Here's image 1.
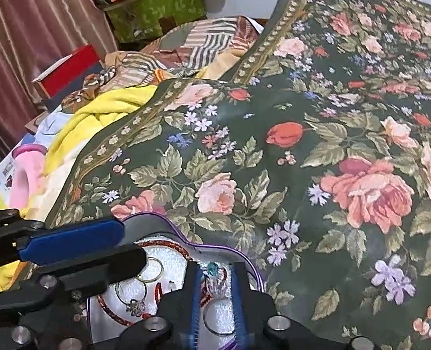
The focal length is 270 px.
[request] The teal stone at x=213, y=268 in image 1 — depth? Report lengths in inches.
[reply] 5.7
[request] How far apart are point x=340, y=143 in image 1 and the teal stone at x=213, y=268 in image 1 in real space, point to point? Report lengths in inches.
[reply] 4.9
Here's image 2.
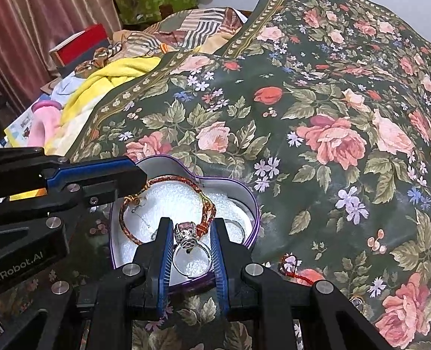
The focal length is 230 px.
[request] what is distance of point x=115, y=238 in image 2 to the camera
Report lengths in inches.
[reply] 5.4
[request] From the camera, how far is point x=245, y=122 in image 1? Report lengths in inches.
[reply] 9.5
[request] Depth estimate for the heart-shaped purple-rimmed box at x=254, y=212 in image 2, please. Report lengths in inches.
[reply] 5.7
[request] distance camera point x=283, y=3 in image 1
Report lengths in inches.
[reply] 19.5
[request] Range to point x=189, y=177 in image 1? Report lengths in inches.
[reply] 8.6
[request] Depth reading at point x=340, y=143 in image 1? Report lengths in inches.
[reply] 7.1
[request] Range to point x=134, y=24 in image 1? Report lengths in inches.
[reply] 53.6
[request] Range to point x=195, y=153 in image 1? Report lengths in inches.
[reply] 9.2
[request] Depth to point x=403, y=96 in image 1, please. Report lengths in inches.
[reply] 10.3
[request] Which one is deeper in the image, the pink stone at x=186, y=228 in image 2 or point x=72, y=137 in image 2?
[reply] point x=72, y=137 in image 2
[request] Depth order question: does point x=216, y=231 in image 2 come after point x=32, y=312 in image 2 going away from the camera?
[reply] yes
